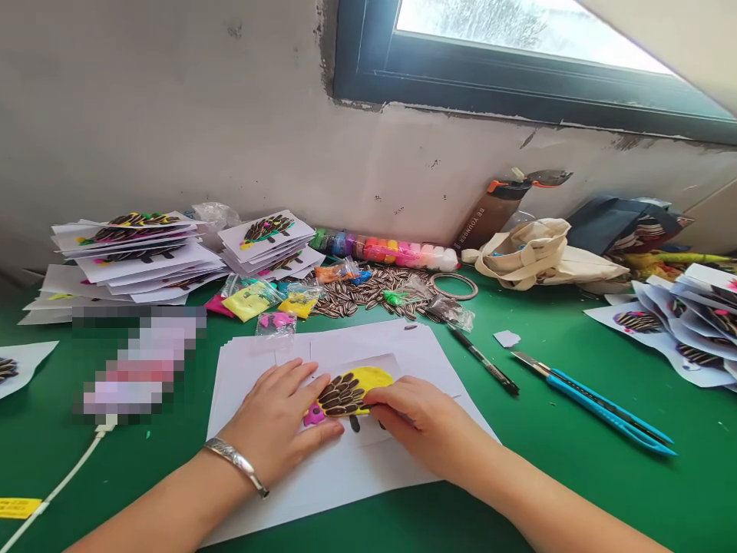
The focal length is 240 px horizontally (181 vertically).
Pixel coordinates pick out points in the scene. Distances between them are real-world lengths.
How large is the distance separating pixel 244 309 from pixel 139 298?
13.5cm

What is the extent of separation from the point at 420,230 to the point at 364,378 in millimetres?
447

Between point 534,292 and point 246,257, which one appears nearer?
point 246,257

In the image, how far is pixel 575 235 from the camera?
0.638 m

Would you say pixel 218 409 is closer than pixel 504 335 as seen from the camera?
Yes

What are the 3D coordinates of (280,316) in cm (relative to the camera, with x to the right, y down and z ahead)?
(-13.6, 8.0, 34.7)

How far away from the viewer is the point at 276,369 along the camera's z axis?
27.0 cm

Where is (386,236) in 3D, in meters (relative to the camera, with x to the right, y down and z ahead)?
(0.038, -0.130, 0.584)

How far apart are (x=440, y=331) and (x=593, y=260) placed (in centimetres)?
37.1

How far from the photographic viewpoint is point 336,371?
296mm

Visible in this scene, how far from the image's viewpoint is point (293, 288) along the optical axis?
0.386m

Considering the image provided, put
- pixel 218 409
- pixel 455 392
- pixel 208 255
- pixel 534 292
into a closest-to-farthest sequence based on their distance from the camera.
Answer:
1. pixel 218 409
2. pixel 455 392
3. pixel 208 255
4. pixel 534 292

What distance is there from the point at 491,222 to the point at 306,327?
468 mm

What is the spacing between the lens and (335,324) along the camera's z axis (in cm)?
36.7

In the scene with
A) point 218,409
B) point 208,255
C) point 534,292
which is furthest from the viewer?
point 534,292

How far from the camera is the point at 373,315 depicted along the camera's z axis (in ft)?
1.305

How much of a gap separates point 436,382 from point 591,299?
0.457 metres

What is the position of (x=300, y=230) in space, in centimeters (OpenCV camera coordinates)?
(-12.6, -11.2, 41.7)

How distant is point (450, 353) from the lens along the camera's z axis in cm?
36.2

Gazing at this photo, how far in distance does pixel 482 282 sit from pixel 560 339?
0.570ft

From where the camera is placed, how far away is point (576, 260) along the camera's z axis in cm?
50.3

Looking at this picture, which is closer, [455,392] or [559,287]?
[455,392]

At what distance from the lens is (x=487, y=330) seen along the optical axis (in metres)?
0.418
